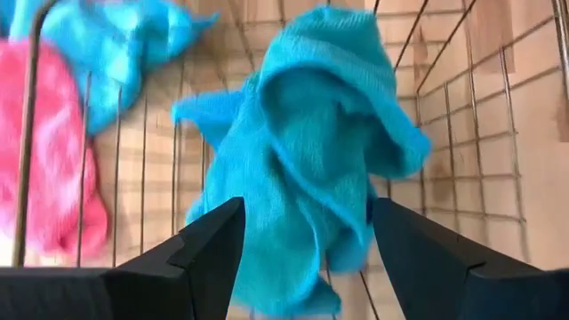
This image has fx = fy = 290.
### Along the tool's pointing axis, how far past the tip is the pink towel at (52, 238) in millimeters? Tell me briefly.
122 millimetres.

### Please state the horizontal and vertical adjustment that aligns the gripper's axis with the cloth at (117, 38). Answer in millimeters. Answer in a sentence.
Shift 178 millimetres to the left and 74 millimetres up.

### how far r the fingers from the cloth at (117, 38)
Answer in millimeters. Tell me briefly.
About 285 millimetres straight-line.

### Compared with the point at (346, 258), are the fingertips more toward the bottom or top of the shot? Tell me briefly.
The fingertips are closer to the top edge than the point at (346, 258).

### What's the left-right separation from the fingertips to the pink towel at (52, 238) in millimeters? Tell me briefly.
About 223 millimetres to the left.

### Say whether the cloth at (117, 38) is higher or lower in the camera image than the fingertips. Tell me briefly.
The cloth at (117, 38) is higher in the camera image.

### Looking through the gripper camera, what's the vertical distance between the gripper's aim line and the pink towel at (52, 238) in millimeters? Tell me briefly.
98 millimetres down in the tool frame.

